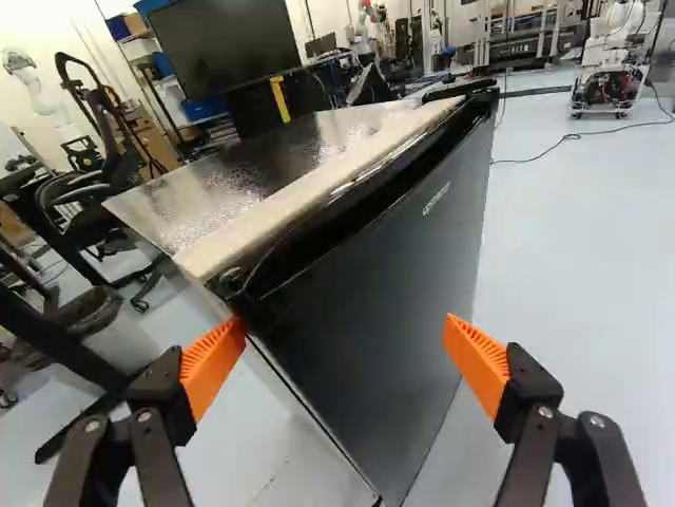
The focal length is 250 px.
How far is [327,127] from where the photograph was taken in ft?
1.364

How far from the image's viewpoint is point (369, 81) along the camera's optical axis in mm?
4723

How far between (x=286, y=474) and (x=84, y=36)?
5372 mm

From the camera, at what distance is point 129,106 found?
139.28 inches

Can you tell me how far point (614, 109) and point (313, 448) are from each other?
347.0cm

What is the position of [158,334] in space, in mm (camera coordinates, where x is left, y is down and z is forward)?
(929, 351, 1231)

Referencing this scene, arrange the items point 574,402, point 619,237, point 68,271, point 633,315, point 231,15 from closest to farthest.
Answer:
1. point 574,402
2. point 633,315
3. point 619,237
4. point 68,271
5. point 231,15

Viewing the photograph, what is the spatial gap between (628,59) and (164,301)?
3.951m

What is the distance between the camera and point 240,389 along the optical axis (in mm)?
899

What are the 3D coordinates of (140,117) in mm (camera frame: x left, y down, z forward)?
(3061, -2143, 3664)

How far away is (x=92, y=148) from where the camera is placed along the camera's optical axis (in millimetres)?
2526

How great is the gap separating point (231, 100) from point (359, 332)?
4.052 metres

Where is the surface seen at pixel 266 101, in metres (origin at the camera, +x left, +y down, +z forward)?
(1.092, -2.154, 3.365)

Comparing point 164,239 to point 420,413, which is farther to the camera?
point 420,413

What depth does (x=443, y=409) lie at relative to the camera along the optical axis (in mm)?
675

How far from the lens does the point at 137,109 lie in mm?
3629

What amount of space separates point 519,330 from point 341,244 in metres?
0.950

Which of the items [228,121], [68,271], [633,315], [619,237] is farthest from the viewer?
[228,121]

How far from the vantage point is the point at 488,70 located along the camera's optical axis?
4.911 metres

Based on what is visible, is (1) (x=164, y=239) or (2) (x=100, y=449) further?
(1) (x=164, y=239)

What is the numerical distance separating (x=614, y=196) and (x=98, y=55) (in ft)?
18.780

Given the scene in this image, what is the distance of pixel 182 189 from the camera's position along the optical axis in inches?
12.34
